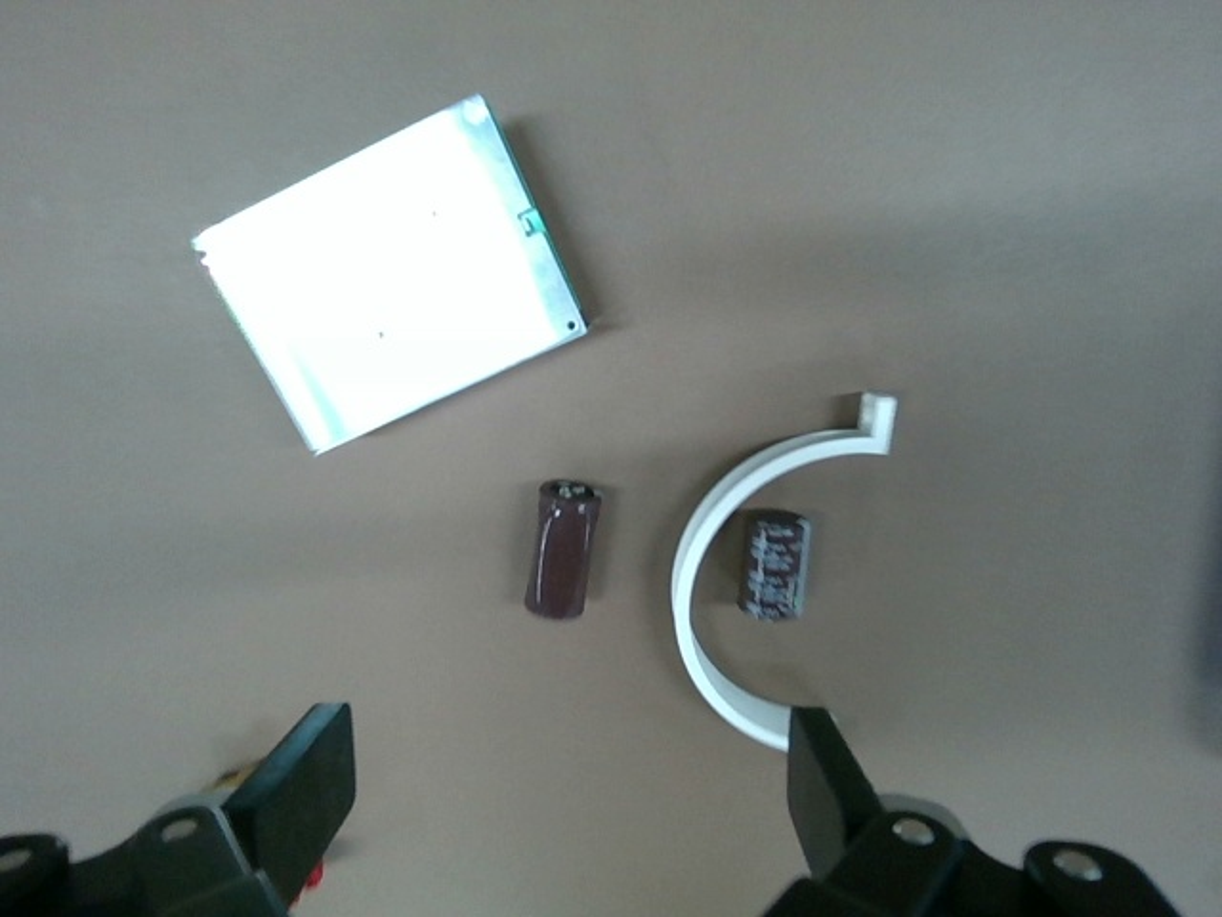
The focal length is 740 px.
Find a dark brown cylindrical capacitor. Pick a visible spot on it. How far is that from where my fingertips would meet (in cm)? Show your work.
Where the fingertips would meet: at (570, 746), depth ≈ 16.4 cm
Dark brown cylindrical capacitor: at (569, 505), depth ≈ 34.0 cm
Ahead = object depth − fingertip depth = 34.0 − 16.4 = 17.6 cm
Right of the fingertips ≈ -1.1 cm
Down from the fingertips ≈ -4.5 cm
Total distance = √(ahead² + right² + down²) = √(17.6² + (-1.1)² + (-4.5)²) = 18.2 cm
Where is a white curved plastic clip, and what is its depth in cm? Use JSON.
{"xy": [753, 715], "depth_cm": 37.5}
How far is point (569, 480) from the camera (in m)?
0.360
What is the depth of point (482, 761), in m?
0.405
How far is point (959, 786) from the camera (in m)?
0.406
